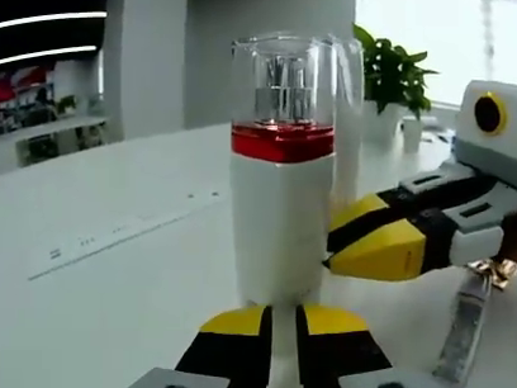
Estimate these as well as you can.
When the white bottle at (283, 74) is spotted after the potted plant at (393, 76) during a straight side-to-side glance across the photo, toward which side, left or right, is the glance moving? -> left
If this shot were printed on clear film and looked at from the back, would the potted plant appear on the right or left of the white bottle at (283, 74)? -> left
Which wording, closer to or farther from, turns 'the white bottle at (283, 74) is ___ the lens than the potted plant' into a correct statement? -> closer to
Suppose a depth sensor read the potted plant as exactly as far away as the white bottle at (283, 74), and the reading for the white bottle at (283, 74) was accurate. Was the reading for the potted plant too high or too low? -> too low
